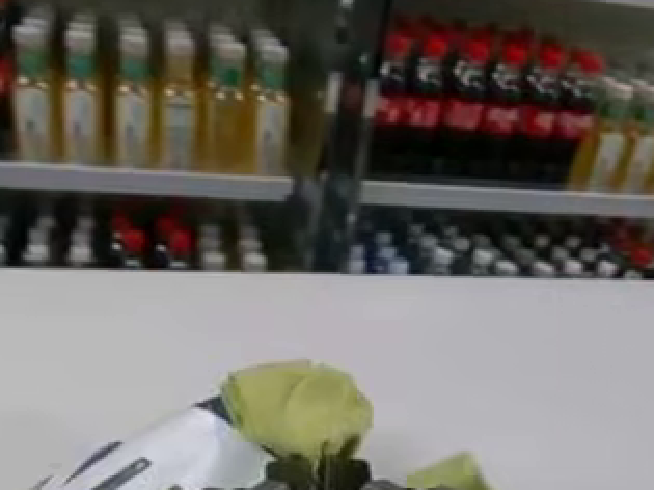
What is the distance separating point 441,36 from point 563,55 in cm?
26.9

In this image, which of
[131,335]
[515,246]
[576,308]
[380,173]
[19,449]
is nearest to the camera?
[19,449]

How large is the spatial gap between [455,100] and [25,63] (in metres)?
0.67

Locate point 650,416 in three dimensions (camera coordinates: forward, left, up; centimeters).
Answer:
(50.6, -23.5, -12.5)

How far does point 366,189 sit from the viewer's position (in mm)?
1159

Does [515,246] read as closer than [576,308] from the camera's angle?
No

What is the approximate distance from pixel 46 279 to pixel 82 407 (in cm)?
17.4

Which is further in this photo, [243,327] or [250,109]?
[250,109]

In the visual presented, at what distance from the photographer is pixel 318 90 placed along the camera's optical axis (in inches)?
40.34

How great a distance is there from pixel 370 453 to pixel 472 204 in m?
0.86

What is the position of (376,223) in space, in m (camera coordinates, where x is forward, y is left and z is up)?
(1.406, -0.097, 0.041)

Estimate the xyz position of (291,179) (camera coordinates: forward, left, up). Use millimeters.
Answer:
(1111, 59, 103)

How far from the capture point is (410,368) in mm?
509

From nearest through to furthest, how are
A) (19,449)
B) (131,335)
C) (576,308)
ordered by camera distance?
1. (19,449)
2. (131,335)
3. (576,308)

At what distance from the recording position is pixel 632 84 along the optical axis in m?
1.32

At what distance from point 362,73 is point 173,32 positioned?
0.31 m

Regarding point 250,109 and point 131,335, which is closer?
point 131,335

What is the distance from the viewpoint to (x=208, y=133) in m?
1.09

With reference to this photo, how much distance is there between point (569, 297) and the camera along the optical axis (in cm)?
67.7

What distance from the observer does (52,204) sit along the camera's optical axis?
1.24 meters

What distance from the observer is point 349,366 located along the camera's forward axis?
1.636 ft

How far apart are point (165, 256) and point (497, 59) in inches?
25.45

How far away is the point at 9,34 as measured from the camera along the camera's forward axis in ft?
3.22
